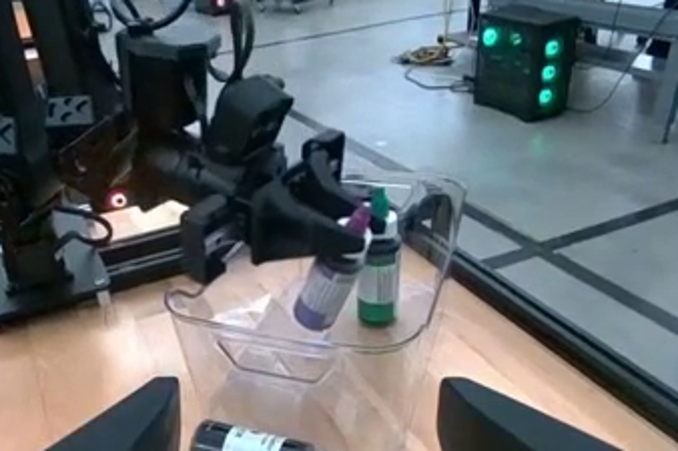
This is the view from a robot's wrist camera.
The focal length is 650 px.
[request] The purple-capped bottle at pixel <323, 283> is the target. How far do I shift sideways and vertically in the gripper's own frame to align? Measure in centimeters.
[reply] 3.9 cm right, 10.8 cm down
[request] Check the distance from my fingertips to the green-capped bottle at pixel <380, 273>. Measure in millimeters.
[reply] 407 mm
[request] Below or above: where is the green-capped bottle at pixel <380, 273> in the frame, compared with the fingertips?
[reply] above
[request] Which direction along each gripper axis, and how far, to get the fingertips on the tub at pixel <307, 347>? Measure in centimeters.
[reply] 1.9 cm right, 11.0 cm down, 25.3 cm forward
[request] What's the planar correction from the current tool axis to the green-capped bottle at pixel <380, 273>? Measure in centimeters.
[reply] 8.5 cm right, 10.8 cm down
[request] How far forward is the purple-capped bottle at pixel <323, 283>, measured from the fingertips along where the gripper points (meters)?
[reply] 0.361 m
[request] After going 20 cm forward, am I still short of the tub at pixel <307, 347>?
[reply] yes
